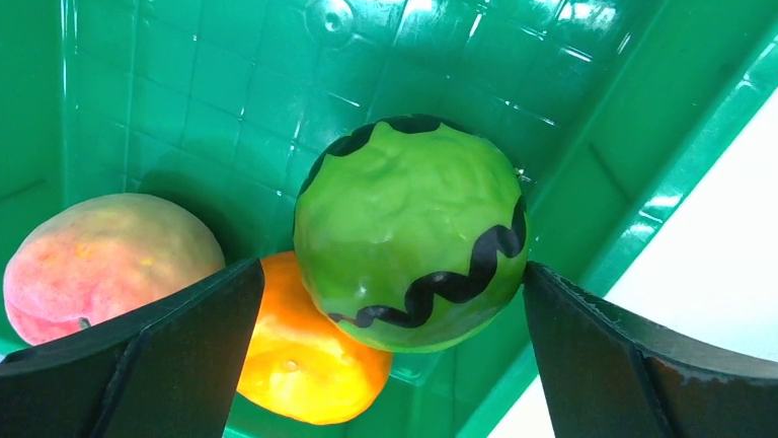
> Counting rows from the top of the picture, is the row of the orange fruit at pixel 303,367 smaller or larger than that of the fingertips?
The row number is larger for the orange fruit at pixel 303,367.
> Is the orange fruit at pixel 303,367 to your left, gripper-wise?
Yes.
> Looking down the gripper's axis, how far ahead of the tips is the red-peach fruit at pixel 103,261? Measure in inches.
Looks like 0.3 inches.
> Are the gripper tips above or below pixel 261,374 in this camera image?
The gripper tips appear above pixel 261,374 in the camera image.
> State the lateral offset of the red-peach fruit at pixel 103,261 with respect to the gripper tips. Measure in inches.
For the red-peach fruit at pixel 103,261: 4.2 inches to the left.
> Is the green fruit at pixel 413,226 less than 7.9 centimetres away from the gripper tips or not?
Yes.
